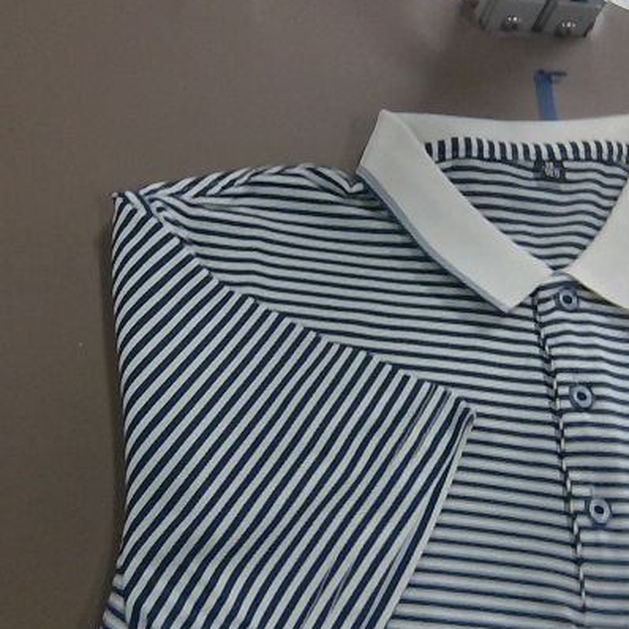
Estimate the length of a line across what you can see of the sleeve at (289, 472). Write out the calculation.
Actual span ~ 13.0 cm
Edge pixels: (126, 458), (446, 487)
Apparent span = sqrt((446 - 126)**2 + (487 - 458)**2) = 321 px
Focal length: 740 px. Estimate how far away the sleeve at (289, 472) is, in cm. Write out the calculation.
Distance from the camera = focal length * actual span / apparent span = 740 * 13.0 / 321 = 30.0 cm
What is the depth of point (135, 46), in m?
0.382
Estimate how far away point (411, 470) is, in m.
0.302
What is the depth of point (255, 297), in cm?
33.0
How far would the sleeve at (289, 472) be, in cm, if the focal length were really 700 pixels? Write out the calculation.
Distance from the camera = focal length * actual span / apparent span = 700 * 13.0 / 321 = 28.3 cm
